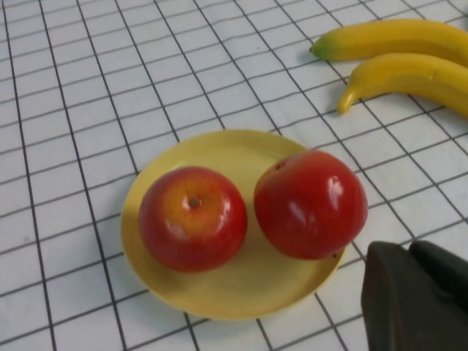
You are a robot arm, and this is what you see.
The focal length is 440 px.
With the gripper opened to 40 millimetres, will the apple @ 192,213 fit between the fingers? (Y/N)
N

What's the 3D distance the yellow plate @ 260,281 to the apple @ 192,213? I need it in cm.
approximately 8.8 centimetres

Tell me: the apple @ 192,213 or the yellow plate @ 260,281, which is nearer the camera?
the apple

